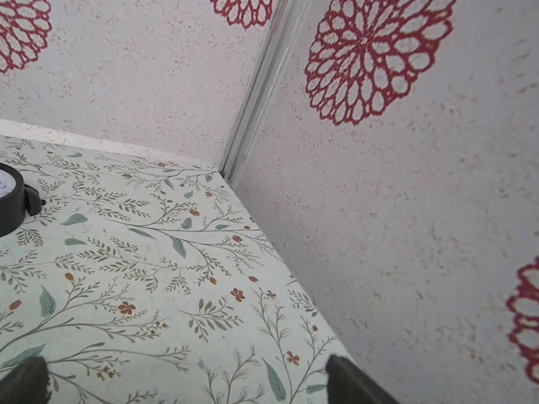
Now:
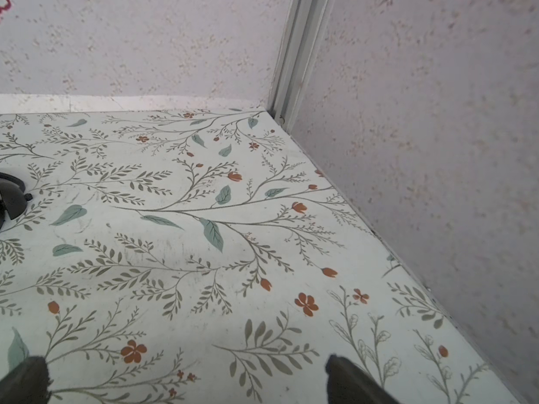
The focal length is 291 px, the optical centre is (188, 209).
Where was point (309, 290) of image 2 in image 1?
[240, 287]
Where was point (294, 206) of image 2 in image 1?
[234, 238]
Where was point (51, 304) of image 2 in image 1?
[67, 274]
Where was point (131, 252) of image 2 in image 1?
[122, 250]
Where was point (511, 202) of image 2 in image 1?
[356, 246]
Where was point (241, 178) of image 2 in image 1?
[199, 214]
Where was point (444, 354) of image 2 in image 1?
[315, 330]
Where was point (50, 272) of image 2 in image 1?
[64, 254]
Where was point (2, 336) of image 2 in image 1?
[34, 289]
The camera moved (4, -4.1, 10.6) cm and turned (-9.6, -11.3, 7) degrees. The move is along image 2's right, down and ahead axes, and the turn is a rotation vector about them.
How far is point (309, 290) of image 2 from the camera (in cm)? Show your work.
Match in image 1: (240, 287)
Lens distortion: small
Corrected for the turn = (240, 287) rotated by (9.6, 11.3, -7) degrees = (306, 229)
Parallax in y = 229 - 290 = -61 px
Pixels from centre = 229 - 209 = 20 px
Depth = (focal length * move down - pixels from centre * move ahead) / parallax = (291 * (-4.1) - 20 * 10.6) / (-61) = (-1193.1 - 212) / (-61) = -1405.1 / (-61) = 23.0 cm
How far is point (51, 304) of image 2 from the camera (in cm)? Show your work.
Match in image 1: (67, 274)
Lens distortion: small, but non-square pixels can throw off triangulation
Depth by eye: about 20.1 cm
